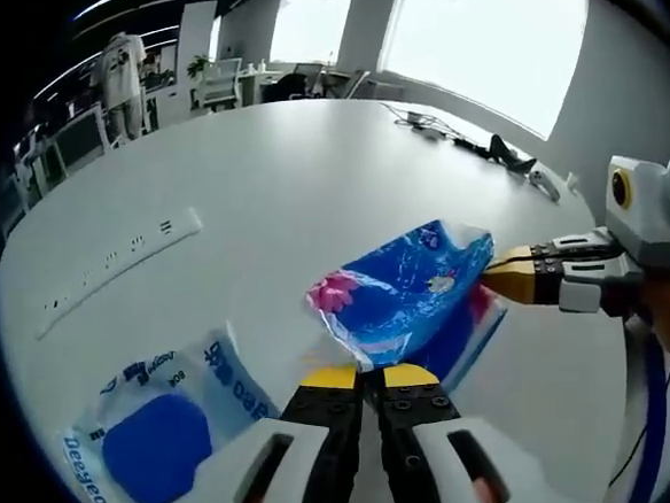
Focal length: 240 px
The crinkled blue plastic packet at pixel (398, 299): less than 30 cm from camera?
Yes.
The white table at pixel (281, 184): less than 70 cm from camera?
Yes.
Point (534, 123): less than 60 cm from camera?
No.
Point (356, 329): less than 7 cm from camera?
No.
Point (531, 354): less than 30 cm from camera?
Yes.
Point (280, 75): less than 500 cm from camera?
Yes.
